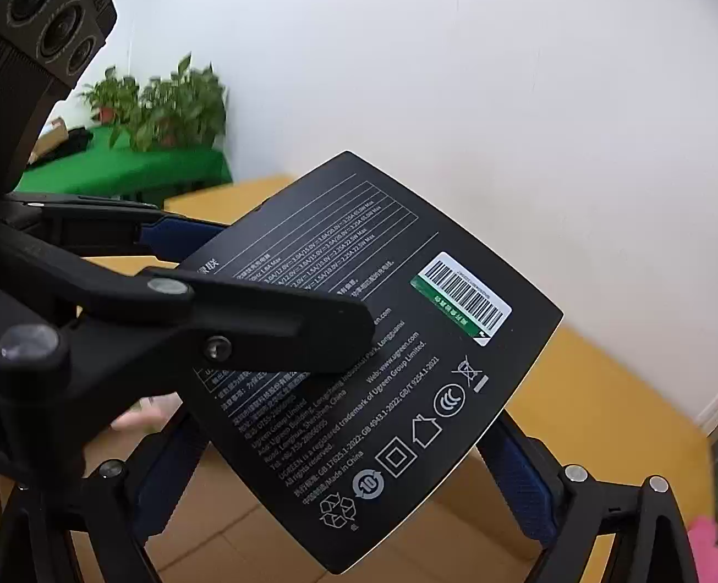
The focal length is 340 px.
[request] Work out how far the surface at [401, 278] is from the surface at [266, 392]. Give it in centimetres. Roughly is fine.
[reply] Close to 5 cm.
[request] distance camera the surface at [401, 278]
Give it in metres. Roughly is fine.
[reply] Around 0.10 m.
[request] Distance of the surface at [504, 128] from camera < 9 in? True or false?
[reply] False.
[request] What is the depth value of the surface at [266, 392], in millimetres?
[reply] Looks like 83 mm.
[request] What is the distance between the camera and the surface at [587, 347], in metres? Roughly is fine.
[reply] About 0.54 m from the camera.
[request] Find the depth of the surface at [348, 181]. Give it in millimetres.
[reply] 117 mm.
